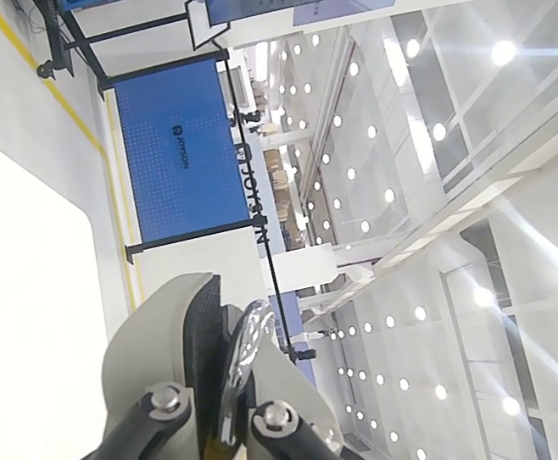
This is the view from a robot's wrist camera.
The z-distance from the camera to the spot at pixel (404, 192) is 7.831 metres.
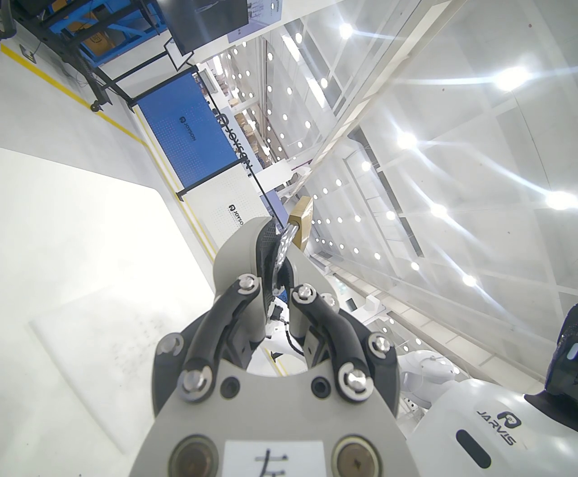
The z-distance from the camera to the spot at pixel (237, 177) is 3.191 metres.
